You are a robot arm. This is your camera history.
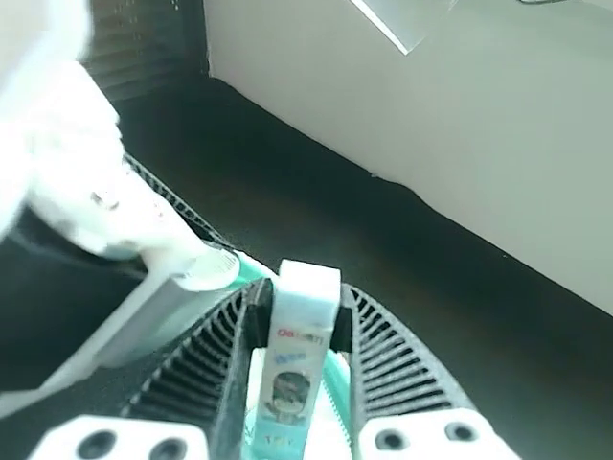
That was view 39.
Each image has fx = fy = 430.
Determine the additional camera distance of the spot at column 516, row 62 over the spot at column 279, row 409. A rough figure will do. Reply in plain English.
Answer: The front-to-back separation from the spot at column 279, row 409 back to the spot at column 516, row 62 is 27 cm.
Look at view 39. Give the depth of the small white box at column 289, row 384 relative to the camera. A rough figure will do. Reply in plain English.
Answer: The picture puts the small white box at column 289, row 384 at a depth of 13 cm.
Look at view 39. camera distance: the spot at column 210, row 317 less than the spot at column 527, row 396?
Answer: yes
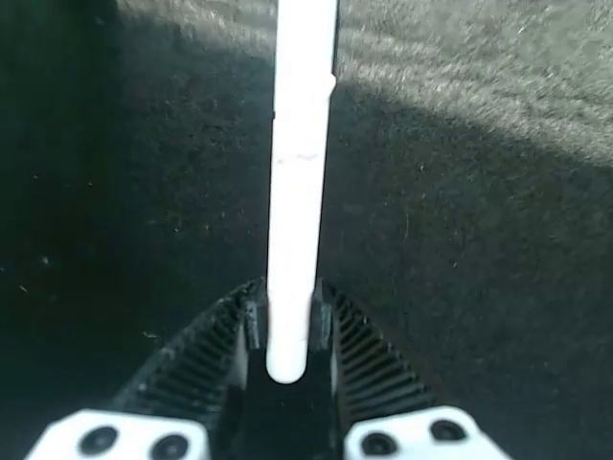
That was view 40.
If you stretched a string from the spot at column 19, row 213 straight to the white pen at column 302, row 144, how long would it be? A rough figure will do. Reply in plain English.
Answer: The segment joining the spot at column 19, row 213 and the white pen at column 302, row 144 has a length of 14 cm.
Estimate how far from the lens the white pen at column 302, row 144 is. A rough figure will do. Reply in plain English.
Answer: The white pen at column 302, row 144 sits 11 cm from the camera.
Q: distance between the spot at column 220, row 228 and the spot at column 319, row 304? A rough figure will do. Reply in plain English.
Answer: A straight line from the spot at column 220, row 228 to the spot at column 319, row 304 would be 7 cm long.
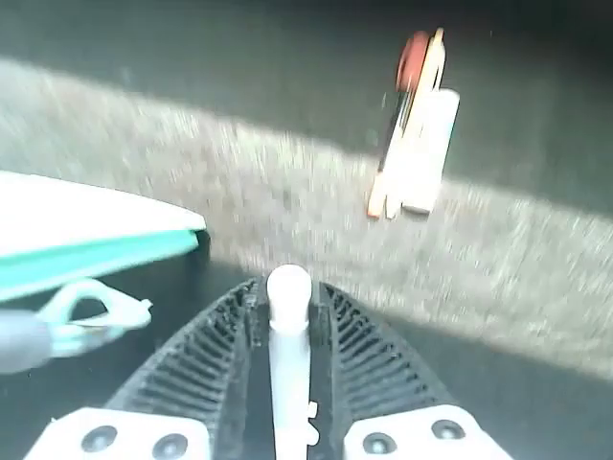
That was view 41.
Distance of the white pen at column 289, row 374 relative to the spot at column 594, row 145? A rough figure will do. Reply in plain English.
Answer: Measured in 3D, the distance from the spot at column 594, row 145 to the white pen at column 289, row 374 is 27 cm.
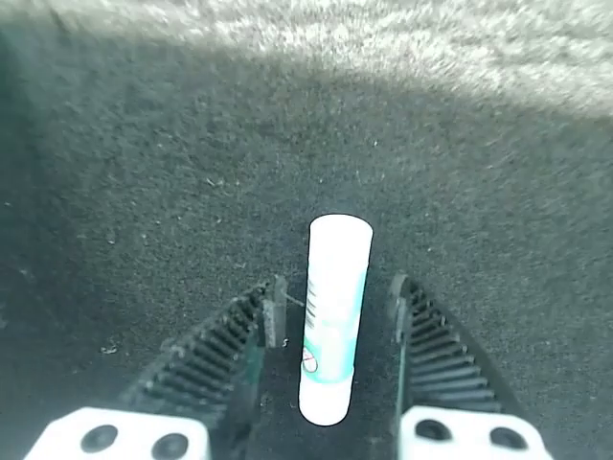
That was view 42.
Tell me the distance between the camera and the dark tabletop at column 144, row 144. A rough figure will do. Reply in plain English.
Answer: The dark tabletop at column 144, row 144 appears at a camera distance of 15 cm.
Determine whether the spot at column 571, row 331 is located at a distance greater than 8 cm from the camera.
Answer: yes
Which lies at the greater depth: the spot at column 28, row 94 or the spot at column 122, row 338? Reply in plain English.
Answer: Looking at the spot at column 28, row 94 and the spot at column 122, row 338, the one further back is the spot at column 122, row 338.
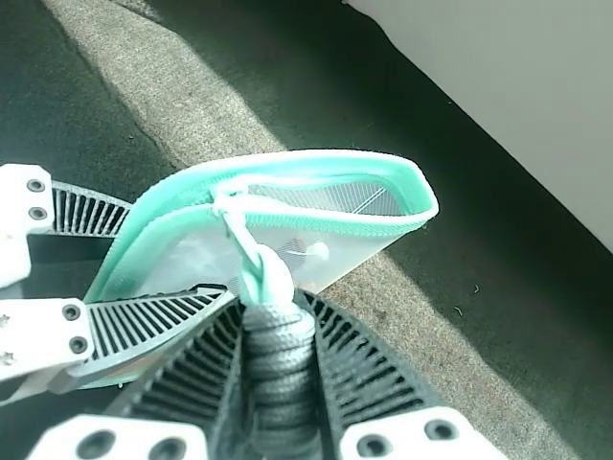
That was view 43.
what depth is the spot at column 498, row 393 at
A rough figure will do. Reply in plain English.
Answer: In this image, the depth of the spot at column 498, row 393 is roughly 37 cm.
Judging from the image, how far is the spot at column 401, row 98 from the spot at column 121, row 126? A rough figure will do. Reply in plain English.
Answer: The estimated distance from the spot at column 121, row 126 to the spot at column 401, row 98 is 31 cm.
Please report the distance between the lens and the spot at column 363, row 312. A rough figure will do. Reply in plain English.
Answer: The z-distance from the camera to the spot at column 363, row 312 is 38 cm.
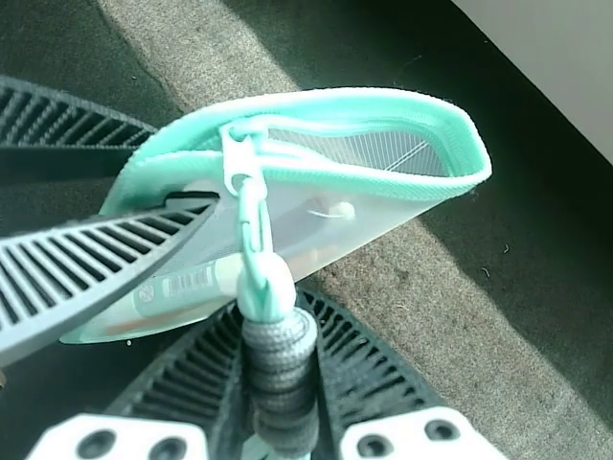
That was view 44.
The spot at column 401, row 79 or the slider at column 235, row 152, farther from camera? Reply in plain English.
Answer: Of the spot at column 401, row 79 and the slider at column 235, row 152, the camera is farther from the spot at column 401, row 79.
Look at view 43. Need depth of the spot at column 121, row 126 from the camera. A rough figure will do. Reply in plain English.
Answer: The spot at column 121, row 126 appears at a camera distance of 42 cm.
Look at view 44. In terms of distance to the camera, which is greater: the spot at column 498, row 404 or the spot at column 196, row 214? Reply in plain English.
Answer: Ranking the spot at column 498, row 404 and the spot at column 196, row 214 by depth, the farther comes out as the spot at column 498, row 404.
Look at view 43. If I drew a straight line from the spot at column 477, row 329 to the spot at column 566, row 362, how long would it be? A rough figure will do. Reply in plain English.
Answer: In the real scene, the spot at column 477, row 329 and the spot at column 566, row 362 are separated by 9 cm, point to point.
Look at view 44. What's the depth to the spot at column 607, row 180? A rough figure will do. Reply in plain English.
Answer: The distance between the lens and the spot at column 607, row 180 is 43 cm.
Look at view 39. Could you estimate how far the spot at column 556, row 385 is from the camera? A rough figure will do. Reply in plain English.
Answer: Seen from the camera, the spot at column 556, row 385 lies at a depth of 33 cm.
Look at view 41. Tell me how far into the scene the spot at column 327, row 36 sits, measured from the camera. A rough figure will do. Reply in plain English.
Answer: The spot at column 327, row 36 lies at roughly 30 cm from the camera.
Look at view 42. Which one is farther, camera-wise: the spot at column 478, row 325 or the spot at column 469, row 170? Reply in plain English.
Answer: Comparing the spot at column 469, row 170 and the spot at column 478, row 325, the more distant object is the spot at column 478, row 325.
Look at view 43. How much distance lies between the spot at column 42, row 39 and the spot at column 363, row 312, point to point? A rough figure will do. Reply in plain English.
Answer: The spot at column 42, row 39 and the spot at column 363, row 312 sit about 42 cm from each other.
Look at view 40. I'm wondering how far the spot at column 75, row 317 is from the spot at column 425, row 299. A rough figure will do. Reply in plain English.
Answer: Measured in 3D, the distance from the spot at column 425, row 299 to the spot at column 75, row 317 is 15 cm.
